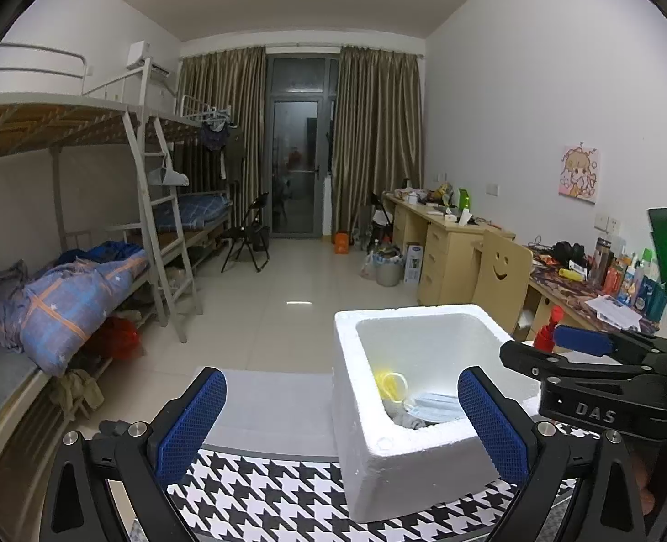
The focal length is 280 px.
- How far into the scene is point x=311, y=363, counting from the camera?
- The camera is 153.8 cm from point x=311, y=363.
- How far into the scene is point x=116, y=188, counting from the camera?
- The camera is 212.4 cm from point x=116, y=188.
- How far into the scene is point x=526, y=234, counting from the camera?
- The camera is 155.6 cm from point x=526, y=234.
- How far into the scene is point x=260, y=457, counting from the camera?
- The camera is 27.2 cm from point x=260, y=457.
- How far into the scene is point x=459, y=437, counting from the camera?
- The camera is 14.2 cm from point x=459, y=437.
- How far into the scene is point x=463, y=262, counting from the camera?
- The camera is 169.9 cm from point x=463, y=262.
